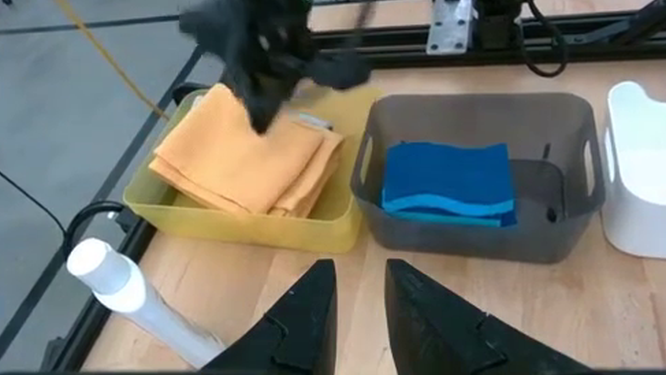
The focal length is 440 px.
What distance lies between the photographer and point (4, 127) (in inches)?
97.05

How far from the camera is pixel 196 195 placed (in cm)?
46.3

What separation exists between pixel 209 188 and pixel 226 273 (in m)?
0.090

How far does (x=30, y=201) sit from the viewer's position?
6.515 ft

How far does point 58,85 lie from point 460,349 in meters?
3.187

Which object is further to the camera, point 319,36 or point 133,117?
point 133,117

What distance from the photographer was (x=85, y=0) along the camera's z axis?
3471 mm

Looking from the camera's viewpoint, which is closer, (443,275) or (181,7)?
(443,275)

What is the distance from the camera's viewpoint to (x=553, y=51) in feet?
1.811

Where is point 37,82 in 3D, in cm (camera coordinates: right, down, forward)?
(-189.5, -67.1, 274.9)

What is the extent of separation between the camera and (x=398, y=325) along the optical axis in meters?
0.090

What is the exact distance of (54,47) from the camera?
3041 mm

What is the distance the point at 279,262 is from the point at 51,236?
69.63 inches

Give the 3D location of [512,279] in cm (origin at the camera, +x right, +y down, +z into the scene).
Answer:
(15.7, 8.1, 39.3)

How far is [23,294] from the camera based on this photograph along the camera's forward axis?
162.1 centimetres

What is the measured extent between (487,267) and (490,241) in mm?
35

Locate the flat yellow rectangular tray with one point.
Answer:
(331, 225)

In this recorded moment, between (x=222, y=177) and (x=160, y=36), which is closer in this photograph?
(x=222, y=177)
